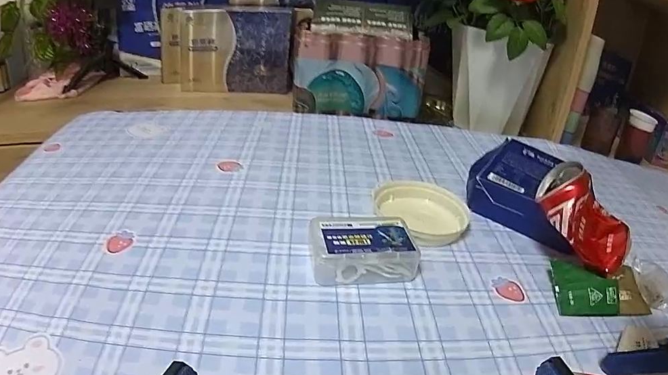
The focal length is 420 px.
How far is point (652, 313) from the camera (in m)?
0.32
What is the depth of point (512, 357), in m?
0.27
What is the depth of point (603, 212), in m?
0.37
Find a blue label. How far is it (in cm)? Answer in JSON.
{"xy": [387, 237], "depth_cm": 31.5}
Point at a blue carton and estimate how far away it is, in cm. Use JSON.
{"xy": [503, 179], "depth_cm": 39.9}
